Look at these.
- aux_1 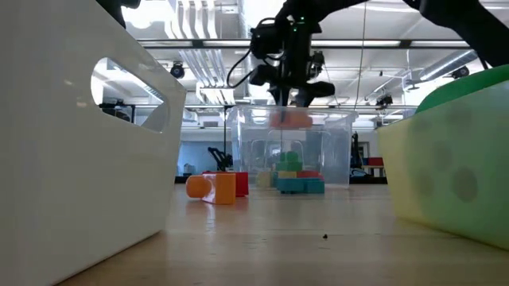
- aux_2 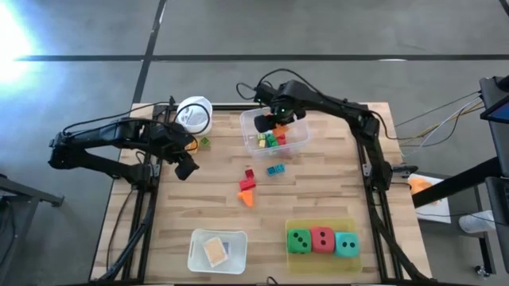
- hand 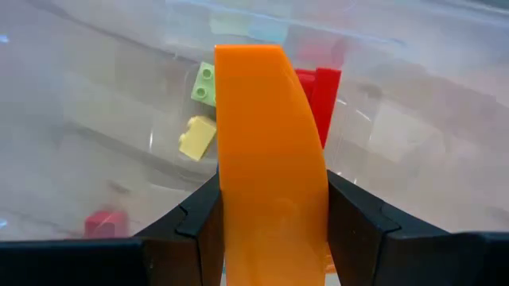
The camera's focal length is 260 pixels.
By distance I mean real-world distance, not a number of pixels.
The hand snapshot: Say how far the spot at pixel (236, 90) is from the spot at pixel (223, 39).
approx. 164 mm
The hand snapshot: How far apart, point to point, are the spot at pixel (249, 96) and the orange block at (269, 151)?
approx. 20 mm
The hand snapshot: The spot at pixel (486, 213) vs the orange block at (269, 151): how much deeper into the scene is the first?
approx. 167 mm
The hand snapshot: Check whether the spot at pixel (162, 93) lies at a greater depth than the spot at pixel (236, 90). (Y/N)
Y
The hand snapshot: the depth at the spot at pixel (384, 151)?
approx. 246 mm
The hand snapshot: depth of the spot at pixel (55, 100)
approx. 248 mm
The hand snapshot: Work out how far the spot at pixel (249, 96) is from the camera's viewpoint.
approx. 87 mm
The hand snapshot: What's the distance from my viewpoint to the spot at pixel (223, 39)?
approx. 232 mm
